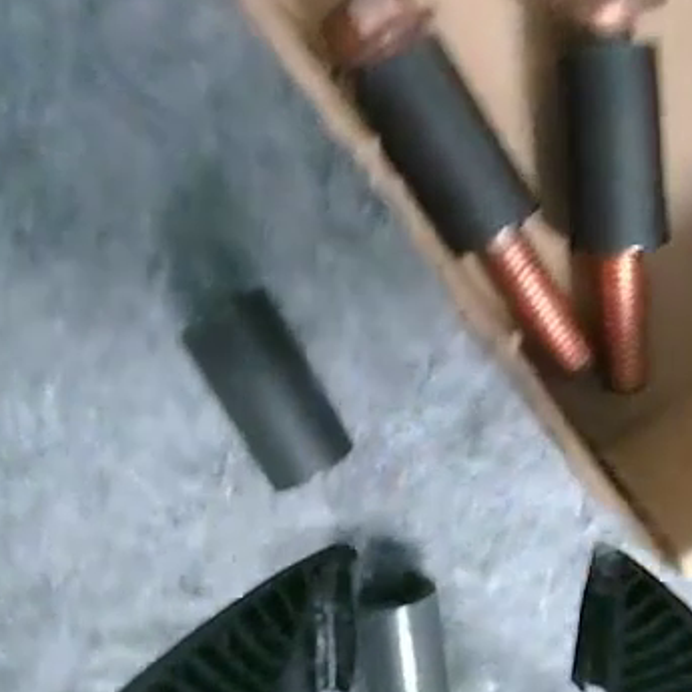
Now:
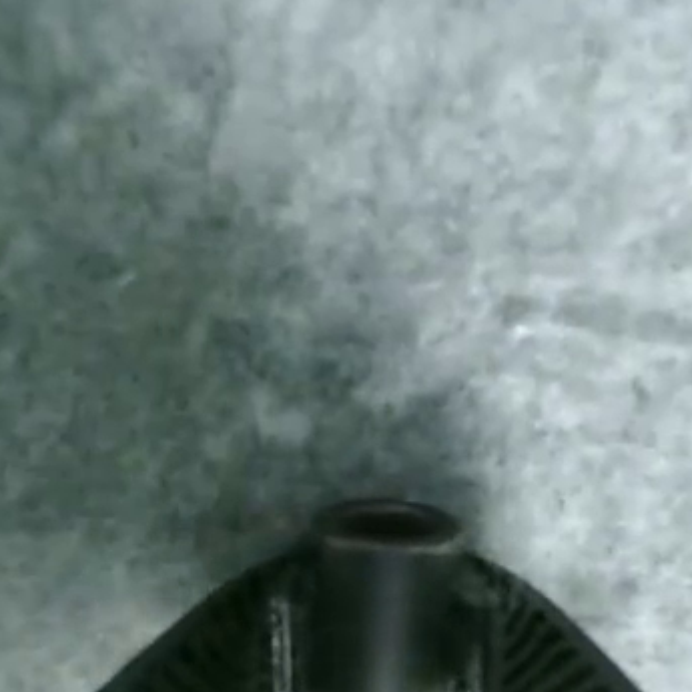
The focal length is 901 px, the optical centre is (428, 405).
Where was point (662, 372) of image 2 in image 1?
hidden
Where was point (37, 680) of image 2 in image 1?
out of view
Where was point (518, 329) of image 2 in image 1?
[98, 657]
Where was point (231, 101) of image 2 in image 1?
out of view
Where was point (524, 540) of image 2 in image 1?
out of view
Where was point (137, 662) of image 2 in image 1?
on the gripper
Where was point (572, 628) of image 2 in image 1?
on the gripper
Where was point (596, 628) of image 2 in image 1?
out of view
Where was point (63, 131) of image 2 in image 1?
out of view
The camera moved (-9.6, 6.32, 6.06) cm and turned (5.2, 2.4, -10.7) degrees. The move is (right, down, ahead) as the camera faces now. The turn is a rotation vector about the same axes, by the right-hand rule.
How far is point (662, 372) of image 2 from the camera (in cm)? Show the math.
Match in image 1: hidden, so can't triangulate
Depth ≈ 11.8 cm
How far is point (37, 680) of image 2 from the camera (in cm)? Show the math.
Match in image 1: out of view, so can't triangulate
Depth ≈ 11.5 cm
